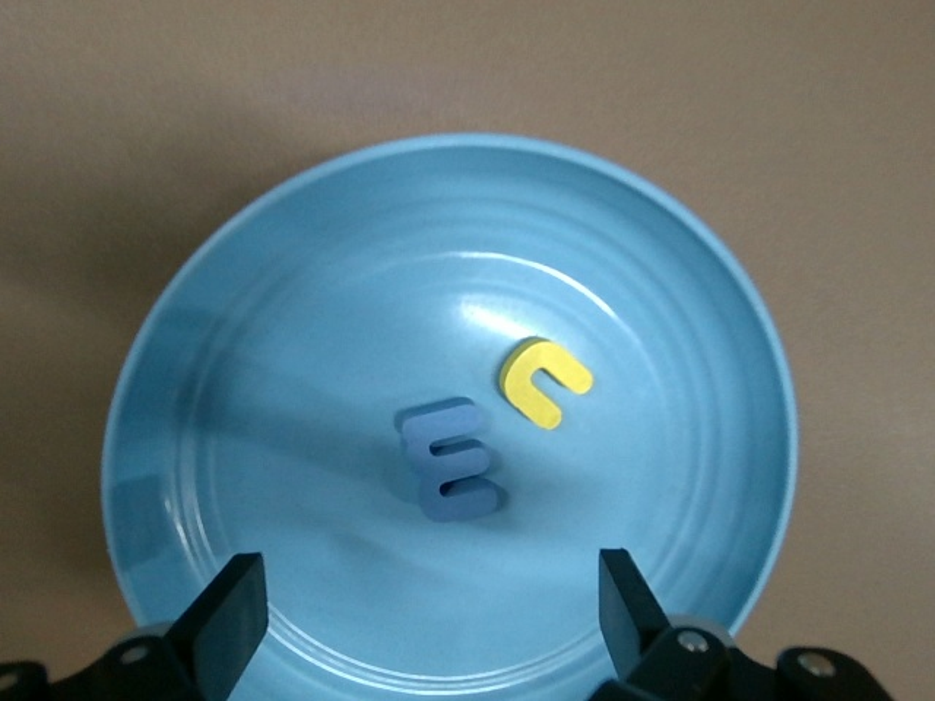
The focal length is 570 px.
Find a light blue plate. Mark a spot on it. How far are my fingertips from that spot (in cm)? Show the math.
Where the fingertips would meet: at (433, 558), depth: about 16.4 cm
Light blue plate: at (292, 367), depth: about 16.5 cm
Ahead = object depth - fingertip depth = 16.5 - 16.4 = 0.1 cm
Right of the fingertips: about -4.1 cm
Down from the fingertips: about -5.6 cm
Distance = sqrt(ahead^2 + right^2 + down^2) = sqrt(0.1^2 + (-4.1)^2 + (-5.6)^2) = 6.9 cm
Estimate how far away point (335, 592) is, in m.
0.181
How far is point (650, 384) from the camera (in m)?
0.181
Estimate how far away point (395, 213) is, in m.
0.156
